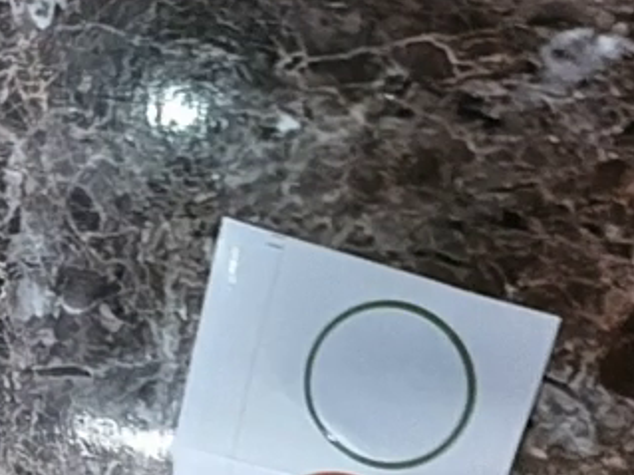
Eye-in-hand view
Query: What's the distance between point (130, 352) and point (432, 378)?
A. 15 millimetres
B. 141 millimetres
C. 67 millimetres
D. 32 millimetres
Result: C. 67 millimetres
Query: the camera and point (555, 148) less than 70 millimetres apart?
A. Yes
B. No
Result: B. No
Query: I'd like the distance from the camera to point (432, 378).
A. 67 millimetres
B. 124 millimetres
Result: B. 124 millimetres
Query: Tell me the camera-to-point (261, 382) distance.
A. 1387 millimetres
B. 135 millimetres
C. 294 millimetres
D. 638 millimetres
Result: B. 135 millimetres
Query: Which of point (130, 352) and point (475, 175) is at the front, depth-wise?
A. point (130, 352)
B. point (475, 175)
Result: B. point (475, 175)
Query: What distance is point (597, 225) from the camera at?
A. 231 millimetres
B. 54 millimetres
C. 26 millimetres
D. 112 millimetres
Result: D. 112 millimetres
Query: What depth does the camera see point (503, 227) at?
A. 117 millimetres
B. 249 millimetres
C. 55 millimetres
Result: A. 117 millimetres
